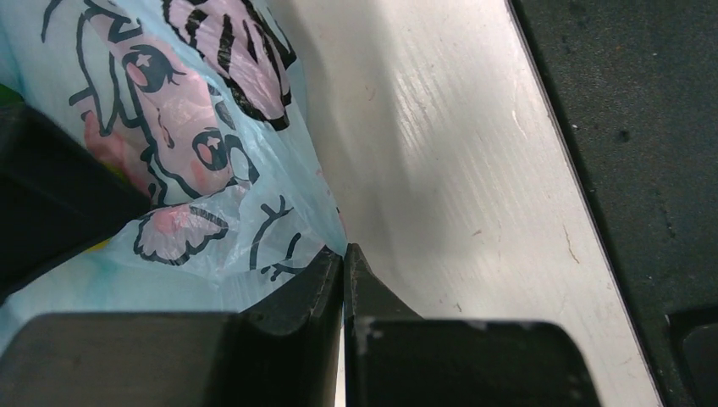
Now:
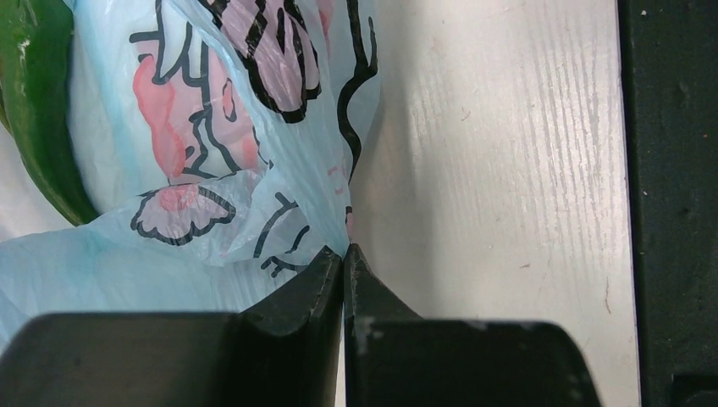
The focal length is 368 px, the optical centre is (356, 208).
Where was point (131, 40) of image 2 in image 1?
[71, 103]
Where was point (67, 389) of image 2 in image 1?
on the gripper
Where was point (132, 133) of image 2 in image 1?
hidden
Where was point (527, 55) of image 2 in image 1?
[410, 16]
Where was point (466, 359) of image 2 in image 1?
on the gripper
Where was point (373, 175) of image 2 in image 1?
hidden
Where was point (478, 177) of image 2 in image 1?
[403, 153]
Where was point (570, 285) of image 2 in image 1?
[528, 242]
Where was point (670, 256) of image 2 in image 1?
[622, 187]
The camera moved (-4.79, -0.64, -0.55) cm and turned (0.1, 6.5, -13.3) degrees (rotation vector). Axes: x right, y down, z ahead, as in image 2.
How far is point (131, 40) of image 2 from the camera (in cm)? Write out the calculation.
In image 1: (71, 103)
Lens distortion: small
Corrected for the turn = (71, 103) rotated by (-0.1, -6.5, 13.3) degrees = (35, 19)
Parallax in x = 35 − 131 = -96 px
Pixels from centre = 35 − 356 = -321 px
Depth = (focal length × move right − pixels from centre × move ahead) ÷ parallax = (368 × (-4.79) − (-321) × (-0.55)) ÷ (-96) = (-1762.72 − 176.55) ÷ (-96) = -1939.27 ÷ (-96) = 20.2 cm
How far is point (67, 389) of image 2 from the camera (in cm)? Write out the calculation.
In image 1: it moves with the camera, so can't triangulate
Depth by eye ≈ 3.0 cm
